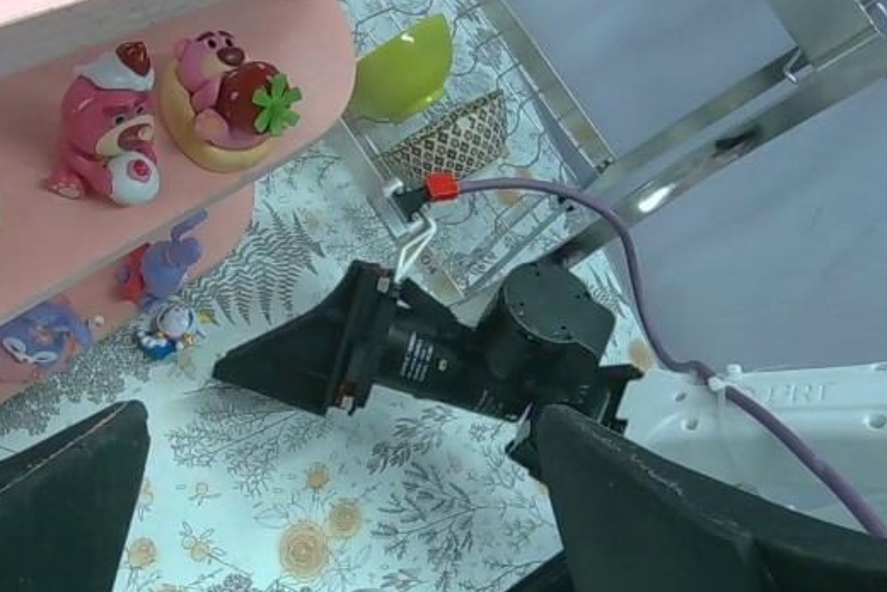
Query: is the pink-bodied toy at (227, 104) thinner than 80 millimetres across
Reply YES or NO.
Result: YES
Query: Could you tell me how far apart the pink-bodied toy at (227, 104) and the patterned bowl at (461, 144) really are? Use a full sentence.
Result: The pink-bodied toy at (227, 104) and the patterned bowl at (461, 144) are 296 millimetres apart.
Query: Is the patterned bowl at (461, 144) nearer to the camera than the pink-bodied toy at (227, 104), or the other way round? Use a full sentence.
Result: Checking the pink-bodied toy at (227, 104) against the patterned bowl at (461, 144), the one with less depth is the pink-bodied toy.
